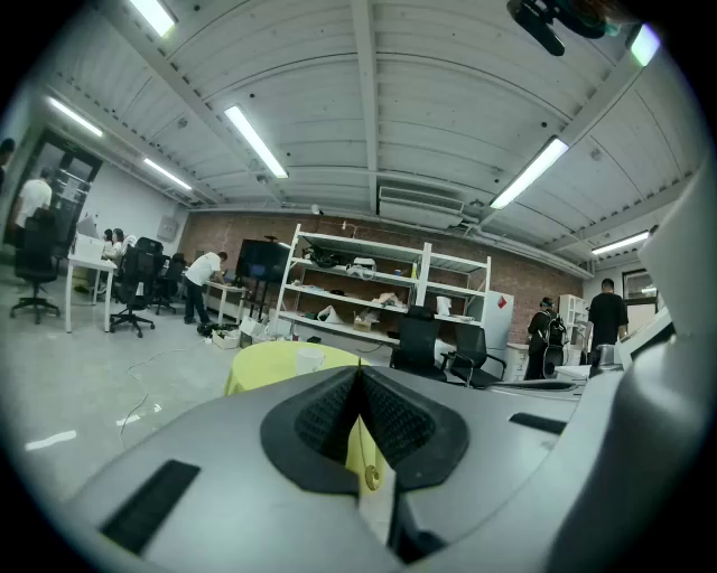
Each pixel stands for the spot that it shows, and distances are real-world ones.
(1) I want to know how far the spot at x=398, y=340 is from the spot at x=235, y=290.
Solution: 3.32 meters
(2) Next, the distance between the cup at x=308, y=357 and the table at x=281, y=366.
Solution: 0.14 meters
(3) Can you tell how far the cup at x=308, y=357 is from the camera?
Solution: 0.59 meters
